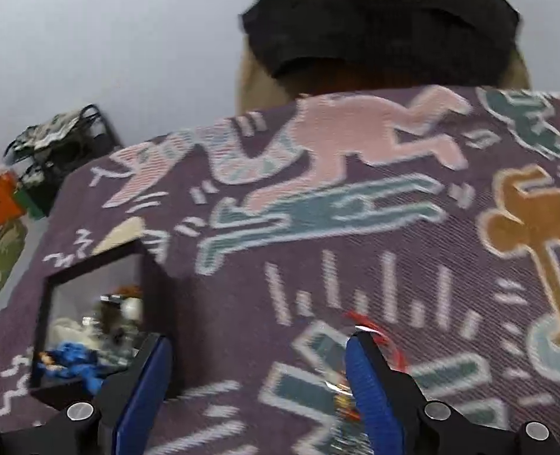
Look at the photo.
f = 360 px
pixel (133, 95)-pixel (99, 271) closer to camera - Pixel (99, 271).
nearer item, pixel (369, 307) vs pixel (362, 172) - Pixel (369, 307).
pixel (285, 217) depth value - 33.5 centimeters.
